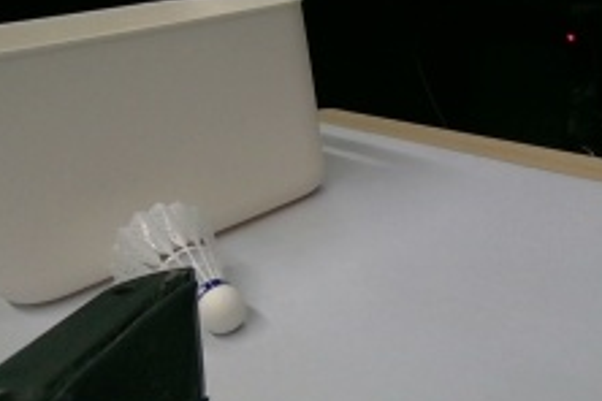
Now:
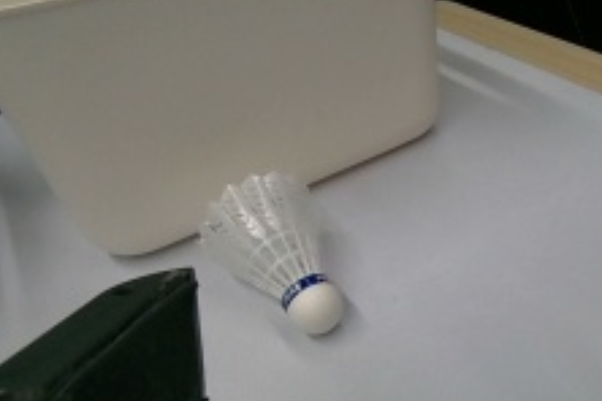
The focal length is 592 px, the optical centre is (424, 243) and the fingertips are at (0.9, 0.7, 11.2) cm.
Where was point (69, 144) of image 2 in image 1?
out of view
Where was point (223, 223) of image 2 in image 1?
[131, 244]
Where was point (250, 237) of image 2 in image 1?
[157, 252]
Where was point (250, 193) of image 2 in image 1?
[157, 218]
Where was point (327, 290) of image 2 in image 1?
[229, 291]
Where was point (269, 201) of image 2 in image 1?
[174, 223]
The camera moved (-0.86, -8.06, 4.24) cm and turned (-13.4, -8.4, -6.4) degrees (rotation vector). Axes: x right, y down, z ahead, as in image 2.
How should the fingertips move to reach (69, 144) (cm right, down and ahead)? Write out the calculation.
Same point in image 1: out of view, so can't triangulate
Depth ≈ 28.3 cm
Right of the camera ≈ -17.2 cm
Down from the camera ≈ -4.8 cm
Offset = (right, down, depth) - fingertips = (-17.2, -4.8, 28.3) - (0.9, 0.7, 11.2) = (-18.1, -5.5, 17.1) cm
Would closing now pinch that exact spot? no
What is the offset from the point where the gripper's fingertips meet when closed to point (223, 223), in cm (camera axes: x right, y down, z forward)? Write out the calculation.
Same point in image 1: (131, 244)
Lens distortion: small
Without the rotation = (131, 244) rotated by (13.4, 8.4, 6.4) degrees = (234, 80)
Shift in y = 80 - 223 = -143 px
Pixels from centre = 80 - 243 = -163 px
Depth = (focal length × move down - pixels from centre × move ahead) / shift = (592 × (-8.06) - (-163) × 4.24) / (-143) = (-4771.52 - (-691.12)) / (-143) = -4080.4 / (-143) = 28.5 cm
Right of the camera = (x - centre x) × depth / focal length = (223 - 424) × 28.5 / 592 = -9.7 cm
Down from the camera = (y - centre y) × depth / focal length = (223 - 243) × 28.5 / 592 = -1.0 cm
Offset = (right, down, depth) - fingertips = (-9.7, -1.0, 28.5) - (0.9, 0.7, 11.2) = (-10.6, -1.7, 17.3) cm
Would closing now pinch that exact spot? no
